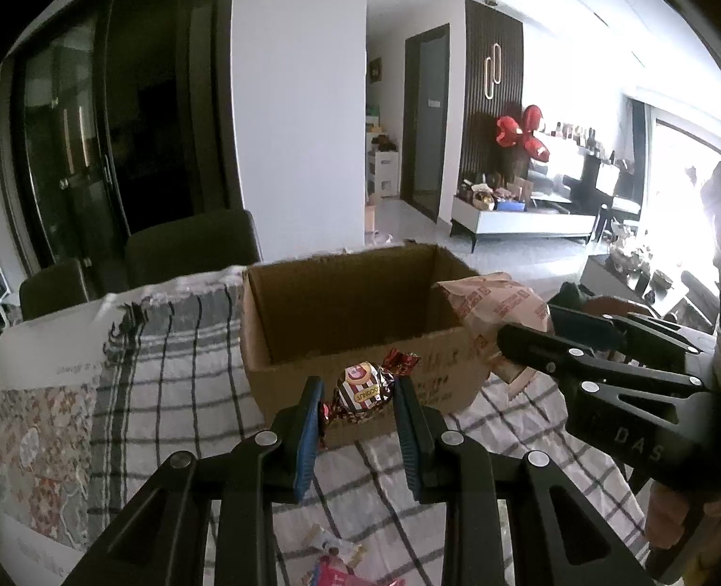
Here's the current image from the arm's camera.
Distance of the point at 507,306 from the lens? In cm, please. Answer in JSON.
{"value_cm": 14.7}
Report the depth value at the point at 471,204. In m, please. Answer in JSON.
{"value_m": 2.179}
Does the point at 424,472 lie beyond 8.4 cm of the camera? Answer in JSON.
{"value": false}
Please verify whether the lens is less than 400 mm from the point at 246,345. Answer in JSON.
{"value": true}
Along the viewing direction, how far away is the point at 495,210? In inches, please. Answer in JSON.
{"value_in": 82.8}
